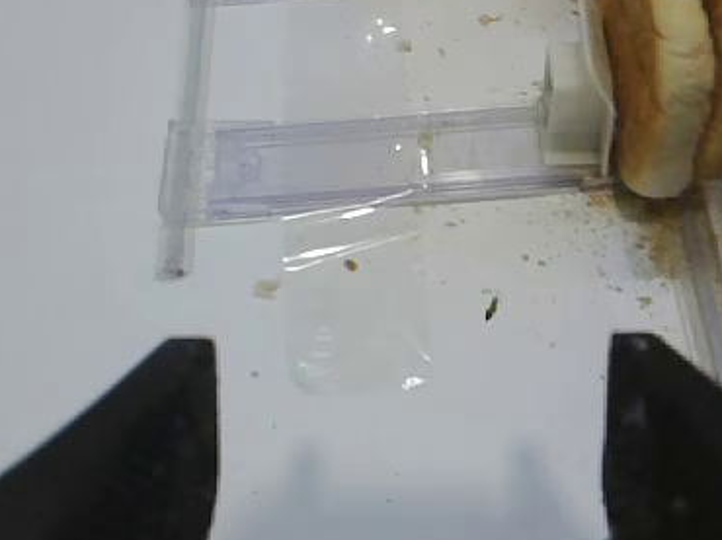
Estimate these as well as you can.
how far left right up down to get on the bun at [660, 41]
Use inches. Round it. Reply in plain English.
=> Roughly 3 in right and 0 in up.
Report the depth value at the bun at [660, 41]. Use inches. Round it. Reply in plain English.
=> About 10 in.
